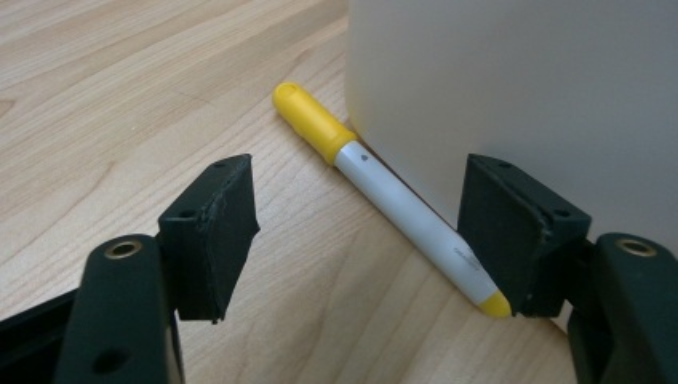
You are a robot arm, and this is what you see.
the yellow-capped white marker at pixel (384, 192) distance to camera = 14 centimetres
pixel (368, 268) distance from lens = 14 centimetres
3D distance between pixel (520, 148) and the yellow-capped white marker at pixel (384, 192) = 6 centimetres
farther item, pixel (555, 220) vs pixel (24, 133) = pixel (24, 133)
